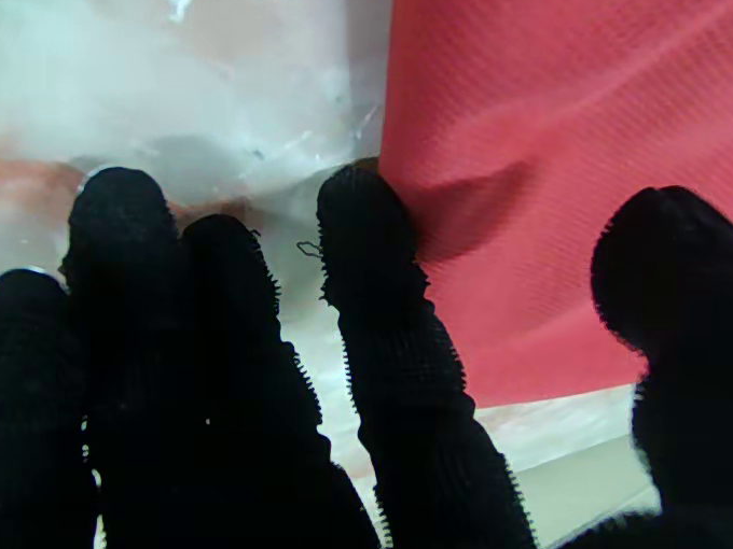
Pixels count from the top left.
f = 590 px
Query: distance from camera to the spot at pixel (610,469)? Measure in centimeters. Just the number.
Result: 48.5
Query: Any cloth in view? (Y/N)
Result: Y.
